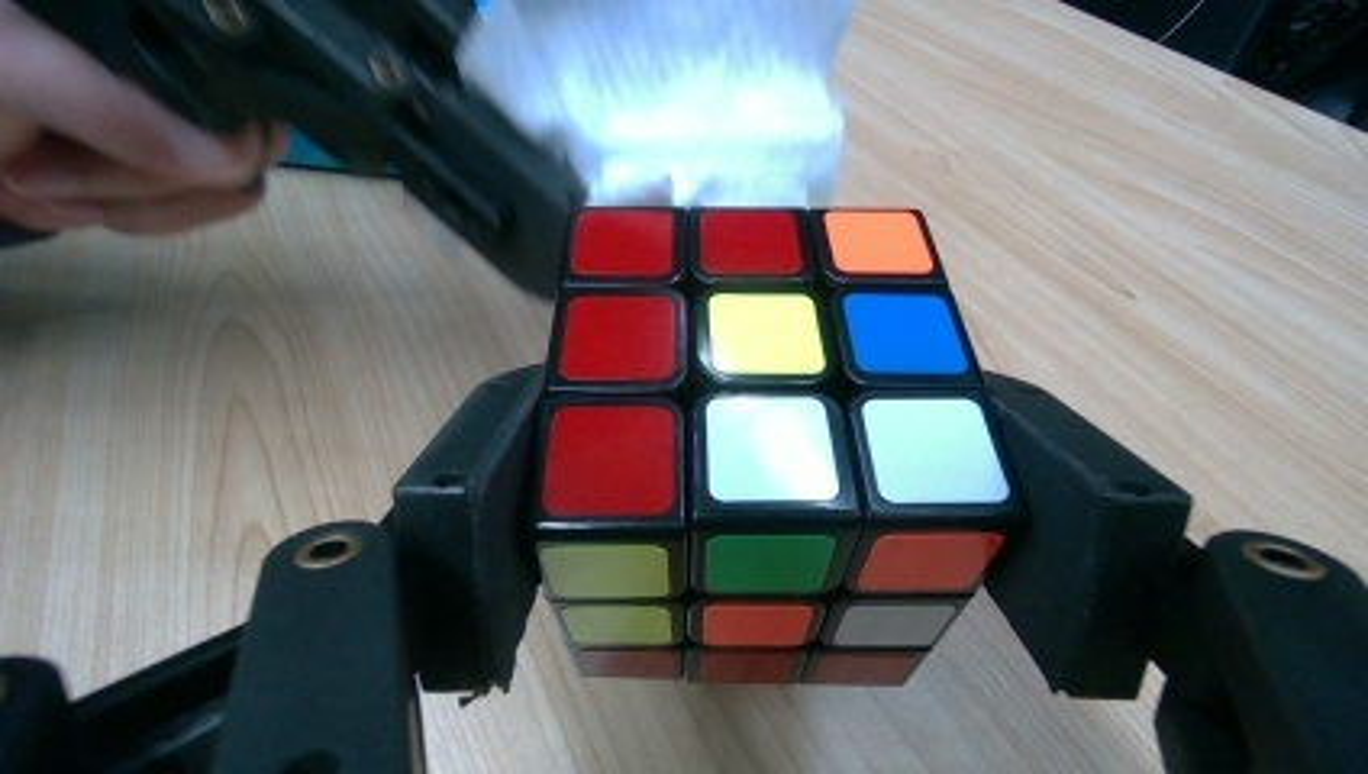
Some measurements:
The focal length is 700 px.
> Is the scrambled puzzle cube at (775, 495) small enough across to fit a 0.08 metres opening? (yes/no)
Yes
